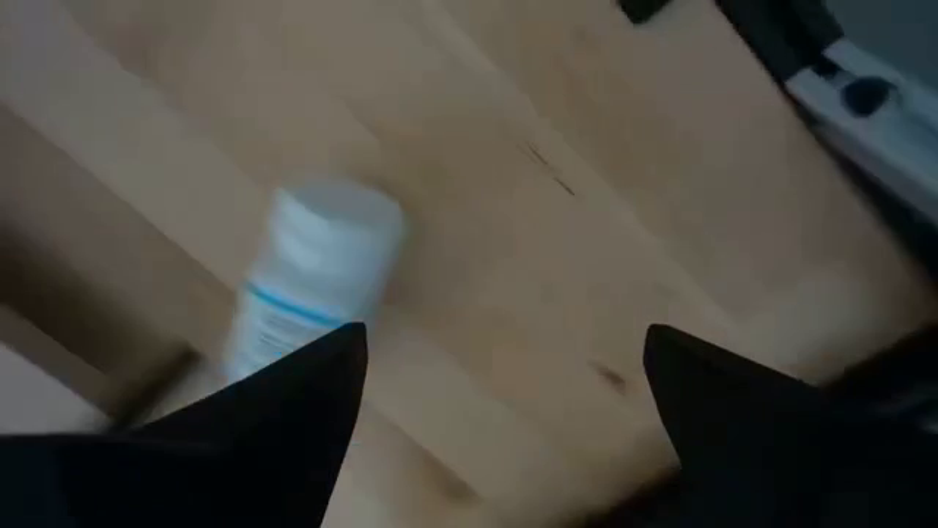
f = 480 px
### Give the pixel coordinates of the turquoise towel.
No turquoise towel in this image

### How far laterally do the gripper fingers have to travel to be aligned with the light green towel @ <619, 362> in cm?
Light green towel not found

### What lateral offset do the fingertips have to make up to be aligned with the white-capped bottle @ <312, 279> in cm?
5.9 left

